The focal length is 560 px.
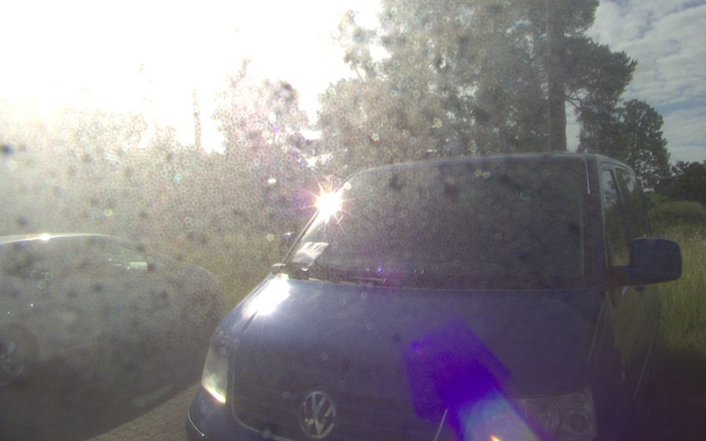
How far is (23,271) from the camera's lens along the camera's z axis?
18.6 feet

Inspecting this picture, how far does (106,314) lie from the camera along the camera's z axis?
20.6 ft

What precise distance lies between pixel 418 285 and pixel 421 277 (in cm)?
4

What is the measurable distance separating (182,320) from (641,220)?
5508 millimetres

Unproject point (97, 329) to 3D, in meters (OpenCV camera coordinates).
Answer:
(-2.84, 1.17, 6.21)

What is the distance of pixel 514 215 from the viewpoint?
18.0ft

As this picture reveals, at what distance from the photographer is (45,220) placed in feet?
241

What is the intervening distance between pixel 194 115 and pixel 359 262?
32010 mm

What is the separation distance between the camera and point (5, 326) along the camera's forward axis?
561 cm

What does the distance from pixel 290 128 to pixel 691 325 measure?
58.9m

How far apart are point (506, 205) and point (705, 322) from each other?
2.44m

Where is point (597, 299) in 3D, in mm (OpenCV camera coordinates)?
(939, 292, 2155)

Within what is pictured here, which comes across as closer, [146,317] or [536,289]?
[536,289]

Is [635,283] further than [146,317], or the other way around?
[146,317]

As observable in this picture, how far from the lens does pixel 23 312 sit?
18.1 ft

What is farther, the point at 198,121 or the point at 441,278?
the point at 198,121

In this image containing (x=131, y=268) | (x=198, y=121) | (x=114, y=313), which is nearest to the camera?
(x=114, y=313)

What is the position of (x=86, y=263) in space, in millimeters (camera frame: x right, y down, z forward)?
(-2978, 461, 6243)

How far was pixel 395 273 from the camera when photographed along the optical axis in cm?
254

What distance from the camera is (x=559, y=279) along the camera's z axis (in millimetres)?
2386

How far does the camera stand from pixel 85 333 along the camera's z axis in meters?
6.08

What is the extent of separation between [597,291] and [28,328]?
551cm

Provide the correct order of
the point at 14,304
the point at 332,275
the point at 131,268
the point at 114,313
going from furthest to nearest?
the point at 131,268, the point at 114,313, the point at 14,304, the point at 332,275
